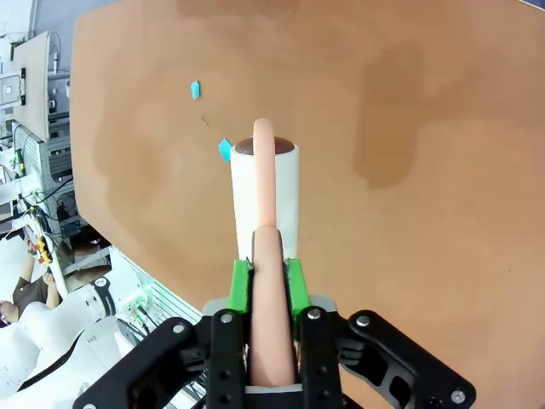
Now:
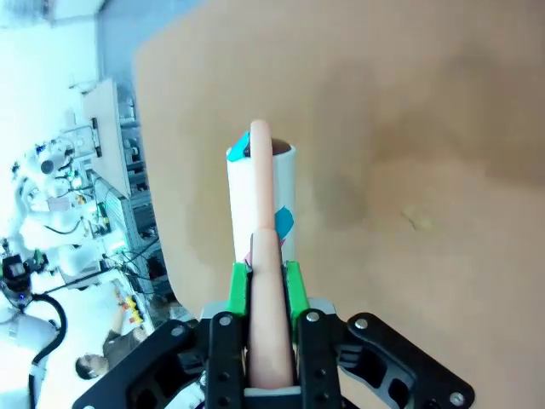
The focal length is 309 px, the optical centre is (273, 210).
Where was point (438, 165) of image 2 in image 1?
[218, 96]
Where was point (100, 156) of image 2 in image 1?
[24, 104]
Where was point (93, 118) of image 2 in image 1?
[22, 68]
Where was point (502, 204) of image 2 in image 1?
[246, 114]
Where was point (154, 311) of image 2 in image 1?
[60, 253]
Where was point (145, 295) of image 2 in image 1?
[53, 236]
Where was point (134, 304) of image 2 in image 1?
[44, 245]
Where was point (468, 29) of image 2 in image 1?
[238, 30]
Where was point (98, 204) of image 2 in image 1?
[16, 150]
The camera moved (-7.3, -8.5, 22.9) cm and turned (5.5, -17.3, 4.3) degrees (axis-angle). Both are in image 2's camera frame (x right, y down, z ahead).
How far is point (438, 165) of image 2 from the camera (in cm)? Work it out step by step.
Match in image 1: (218, 96)
Lens distortion: too large to triangulate
Estimated depth ≈ 19.0 cm
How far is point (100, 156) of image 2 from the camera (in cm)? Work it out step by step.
Match in image 1: (24, 104)
Lens distortion: too large to triangulate
Estimated depth ≈ 169.4 cm
